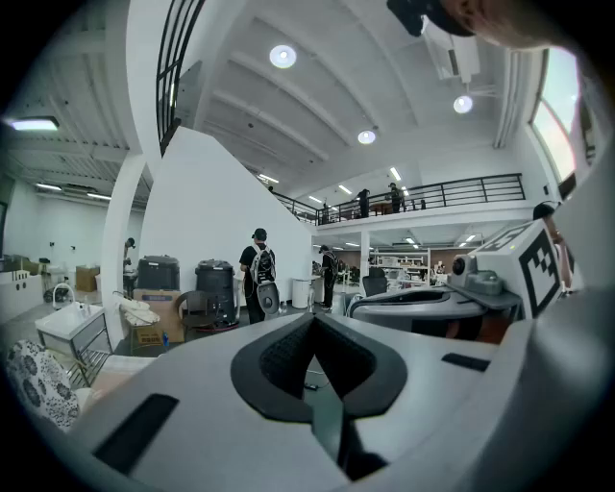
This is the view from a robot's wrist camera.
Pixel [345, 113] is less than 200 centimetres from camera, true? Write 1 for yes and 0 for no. 0
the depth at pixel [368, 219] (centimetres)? 451.2 centimetres
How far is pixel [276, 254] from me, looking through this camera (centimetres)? 329.6 centimetres
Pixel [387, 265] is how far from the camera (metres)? 4.086 metres
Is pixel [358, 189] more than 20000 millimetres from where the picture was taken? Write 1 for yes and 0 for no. 0
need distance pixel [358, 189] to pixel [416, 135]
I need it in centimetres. 384.8 centimetres
